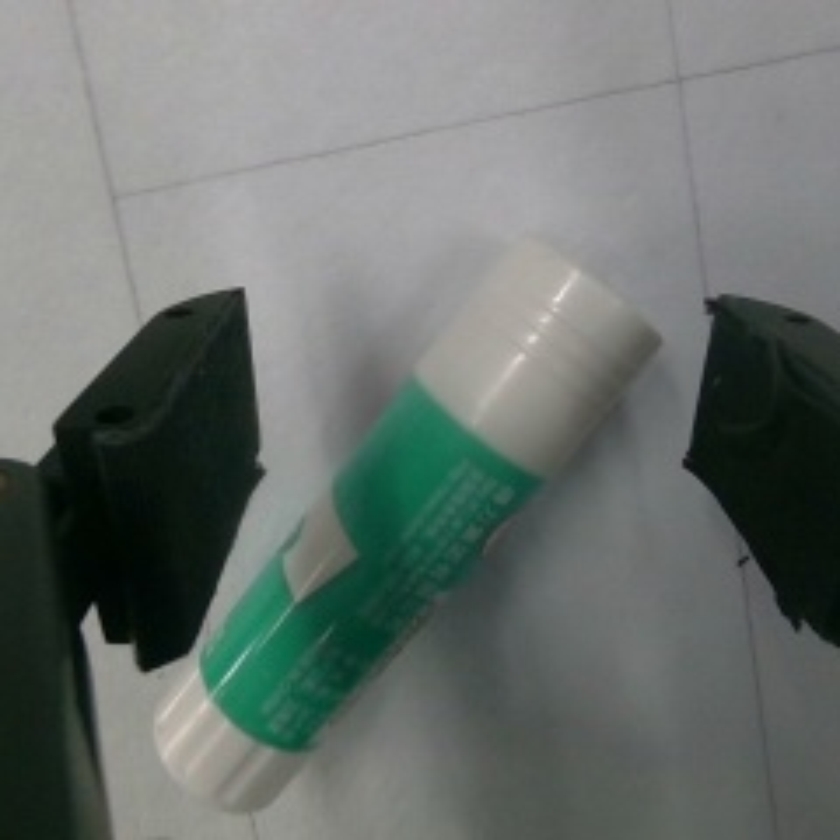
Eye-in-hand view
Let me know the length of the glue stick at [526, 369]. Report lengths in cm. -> 9.6 cm
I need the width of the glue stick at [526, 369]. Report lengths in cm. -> 2.2 cm
